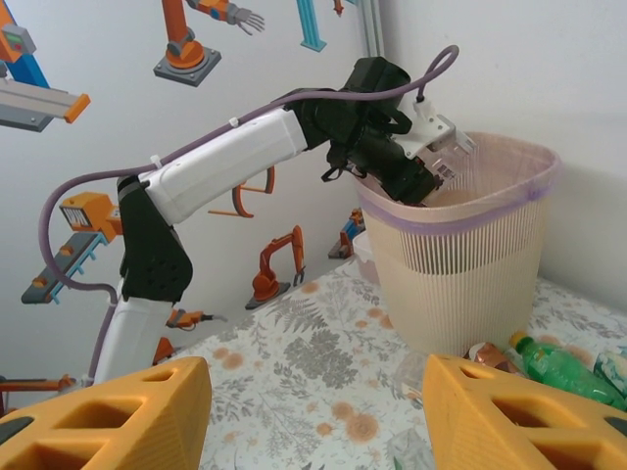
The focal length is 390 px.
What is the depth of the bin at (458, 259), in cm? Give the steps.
True span ≈ 23.6 cm
Edge pixels: (376, 267), (544, 227)
Span in the image = sqrt((544 - 376)^2 + (267 - 227)^2) = 173 px
Depth = focal length * true span / span in the image = 390 * 23.6 / 173 = 53.2 cm
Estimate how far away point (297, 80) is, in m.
0.809
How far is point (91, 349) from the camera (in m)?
0.762
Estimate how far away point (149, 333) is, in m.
0.439
